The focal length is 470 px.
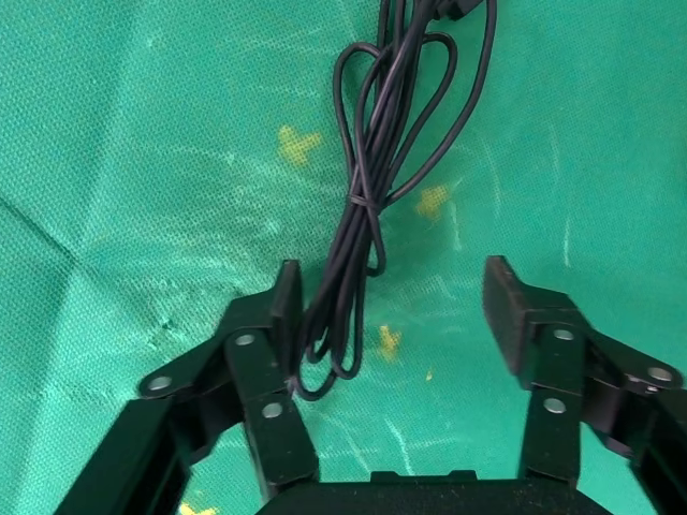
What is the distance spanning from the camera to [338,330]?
0.547 ft

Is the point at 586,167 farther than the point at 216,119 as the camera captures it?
Yes

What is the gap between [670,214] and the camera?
0.724 feet

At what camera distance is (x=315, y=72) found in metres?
0.162

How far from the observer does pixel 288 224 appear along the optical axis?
17.0 cm

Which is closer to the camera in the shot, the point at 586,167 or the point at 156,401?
the point at 156,401

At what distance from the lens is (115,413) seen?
0.551 feet

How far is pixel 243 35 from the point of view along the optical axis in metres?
0.153

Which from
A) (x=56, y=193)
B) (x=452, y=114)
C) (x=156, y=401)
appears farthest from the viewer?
(x=452, y=114)

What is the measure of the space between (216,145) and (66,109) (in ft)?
0.145

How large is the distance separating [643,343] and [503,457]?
0.095 m

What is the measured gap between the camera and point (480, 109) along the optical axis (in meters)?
0.182

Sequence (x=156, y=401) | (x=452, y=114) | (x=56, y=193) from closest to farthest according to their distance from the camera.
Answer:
1. (x=156, y=401)
2. (x=56, y=193)
3. (x=452, y=114)

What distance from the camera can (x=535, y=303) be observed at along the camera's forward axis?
128 mm

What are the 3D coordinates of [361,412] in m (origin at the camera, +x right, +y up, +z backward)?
(0.008, -0.065, -0.196)

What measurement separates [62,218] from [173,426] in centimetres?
9.0

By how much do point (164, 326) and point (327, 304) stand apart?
0.058m

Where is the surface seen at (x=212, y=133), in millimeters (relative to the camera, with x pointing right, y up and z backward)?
(-43, 41, -157)

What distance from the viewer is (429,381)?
0.663ft

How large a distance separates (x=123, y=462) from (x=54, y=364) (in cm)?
9.7

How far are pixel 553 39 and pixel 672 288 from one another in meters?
0.143

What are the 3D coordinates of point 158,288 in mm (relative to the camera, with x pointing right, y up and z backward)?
(-63, -11, -163)
